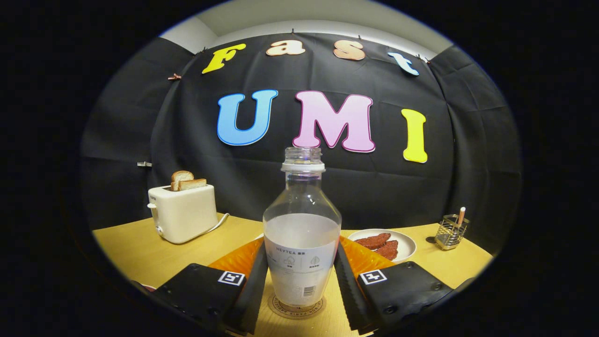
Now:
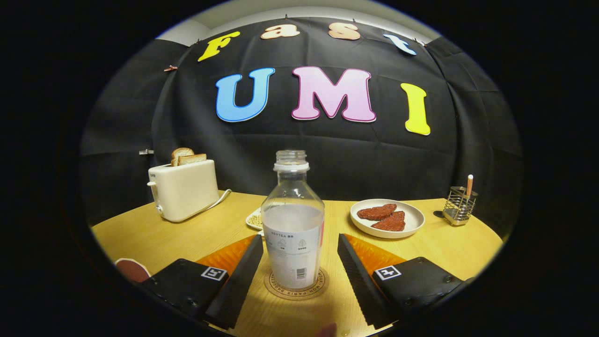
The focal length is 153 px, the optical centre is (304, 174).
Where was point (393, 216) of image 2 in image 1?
[387, 246]
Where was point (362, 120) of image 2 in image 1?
[361, 150]
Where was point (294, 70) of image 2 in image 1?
[297, 94]
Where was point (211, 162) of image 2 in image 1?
[211, 187]
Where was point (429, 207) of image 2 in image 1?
[422, 234]
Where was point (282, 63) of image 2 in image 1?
[286, 86]
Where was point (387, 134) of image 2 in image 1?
[385, 163]
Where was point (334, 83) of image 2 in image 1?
[336, 110]
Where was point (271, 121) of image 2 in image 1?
[271, 148]
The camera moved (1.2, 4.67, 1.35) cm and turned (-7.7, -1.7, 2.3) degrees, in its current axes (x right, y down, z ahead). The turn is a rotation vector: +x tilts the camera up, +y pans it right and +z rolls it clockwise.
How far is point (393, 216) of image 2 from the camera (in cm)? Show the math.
Match in image 1: (387, 246)
Lens distortion: too large to triangulate
Depth ≈ 32.4 cm
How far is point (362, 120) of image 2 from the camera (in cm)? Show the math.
Match in image 1: (361, 150)
Lens distortion: too large to triangulate
Depth ≈ 53.8 cm
